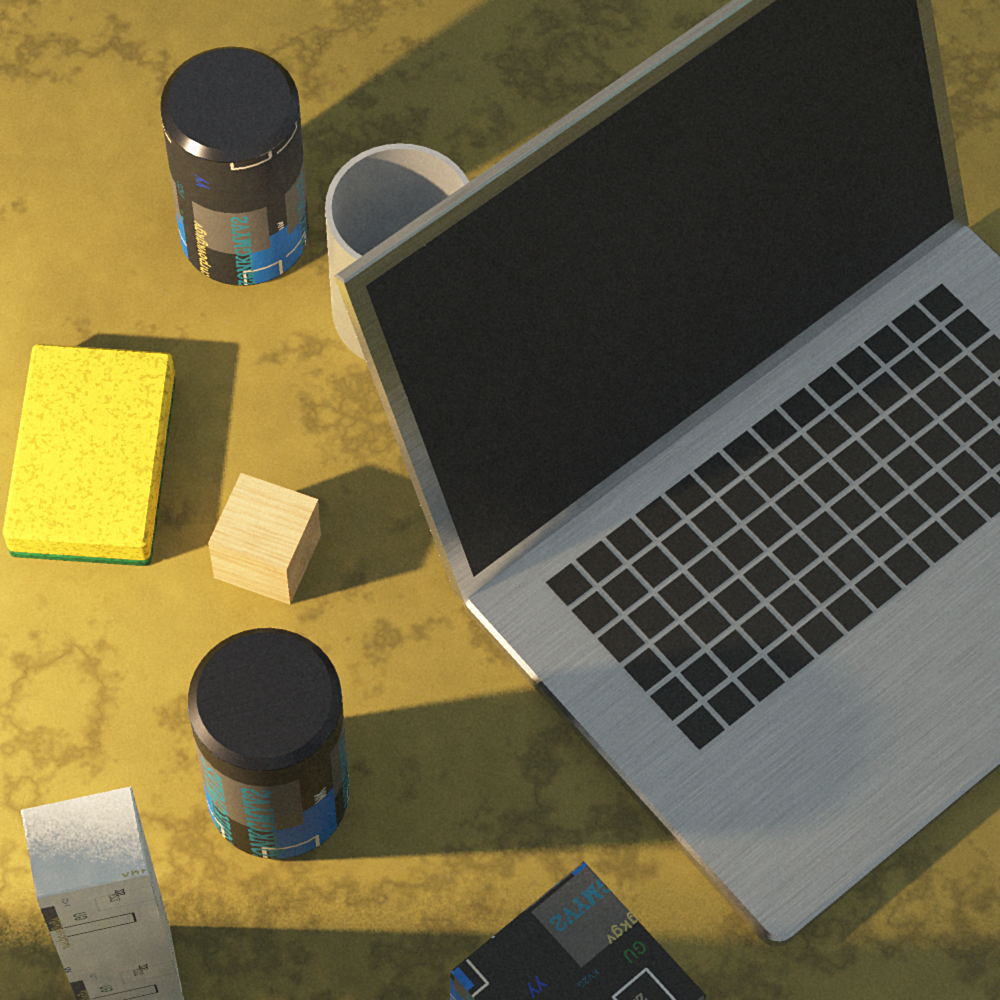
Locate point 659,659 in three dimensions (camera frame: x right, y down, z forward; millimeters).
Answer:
(75, 75, 1336)

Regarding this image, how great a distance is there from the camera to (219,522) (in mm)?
1334

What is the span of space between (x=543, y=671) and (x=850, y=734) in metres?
0.147

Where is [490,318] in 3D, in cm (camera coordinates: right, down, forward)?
(-0.4, -8.2, 127.1)

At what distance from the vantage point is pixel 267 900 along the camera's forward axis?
1.293m

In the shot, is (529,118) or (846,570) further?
(529,118)

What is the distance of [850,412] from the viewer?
139.7 centimetres

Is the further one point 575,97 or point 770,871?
point 575,97

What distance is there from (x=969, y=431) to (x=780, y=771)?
0.206 m

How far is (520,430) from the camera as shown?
1317 mm

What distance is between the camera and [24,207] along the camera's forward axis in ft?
4.775

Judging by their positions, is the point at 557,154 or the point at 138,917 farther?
the point at 557,154

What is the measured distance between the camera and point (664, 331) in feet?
4.416

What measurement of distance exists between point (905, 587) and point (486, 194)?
293 mm

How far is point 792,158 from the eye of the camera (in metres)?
1.344

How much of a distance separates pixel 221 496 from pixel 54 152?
8.69 inches

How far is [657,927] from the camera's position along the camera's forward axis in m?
1.291
